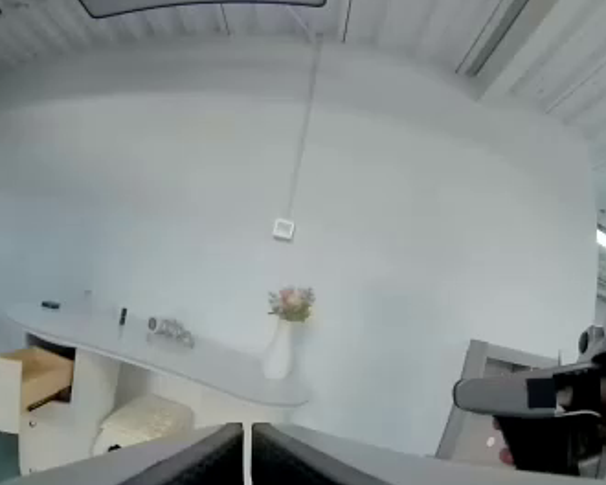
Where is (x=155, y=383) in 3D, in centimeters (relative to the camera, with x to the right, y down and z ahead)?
(-67.2, 64.8, 105.5)

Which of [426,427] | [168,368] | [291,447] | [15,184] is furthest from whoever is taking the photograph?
[15,184]

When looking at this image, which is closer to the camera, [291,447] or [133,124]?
[291,447]

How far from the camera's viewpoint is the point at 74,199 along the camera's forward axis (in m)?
1.29

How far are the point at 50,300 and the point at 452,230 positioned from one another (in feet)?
7.21

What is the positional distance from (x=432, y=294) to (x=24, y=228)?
2374mm

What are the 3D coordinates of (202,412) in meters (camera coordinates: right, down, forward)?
(-0.295, 0.525, 0.716)

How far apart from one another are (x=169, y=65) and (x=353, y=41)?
1.13 meters

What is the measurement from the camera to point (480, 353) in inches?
49.10

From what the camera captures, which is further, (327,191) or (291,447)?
(327,191)

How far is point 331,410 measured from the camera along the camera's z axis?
113.9 cm

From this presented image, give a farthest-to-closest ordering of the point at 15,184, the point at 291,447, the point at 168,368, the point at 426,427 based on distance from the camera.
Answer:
the point at 15,184
the point at 426,427
the point at 168,368
the point at 291,447

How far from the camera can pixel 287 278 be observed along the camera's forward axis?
125.7 centimetres

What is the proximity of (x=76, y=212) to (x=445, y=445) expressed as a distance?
2384 millimetres

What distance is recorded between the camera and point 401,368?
1.20 metres

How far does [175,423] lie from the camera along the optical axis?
86.9cm

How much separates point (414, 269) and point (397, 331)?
299 mm

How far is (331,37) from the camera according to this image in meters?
1.60

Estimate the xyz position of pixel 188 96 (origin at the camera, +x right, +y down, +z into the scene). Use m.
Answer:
(-0.620, -0.869, 1.460)

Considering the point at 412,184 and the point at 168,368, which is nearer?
the point at 168,368

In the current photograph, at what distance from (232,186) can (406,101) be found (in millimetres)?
1063

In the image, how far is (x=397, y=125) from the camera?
1468 millimetres

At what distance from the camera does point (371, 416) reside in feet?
3.76
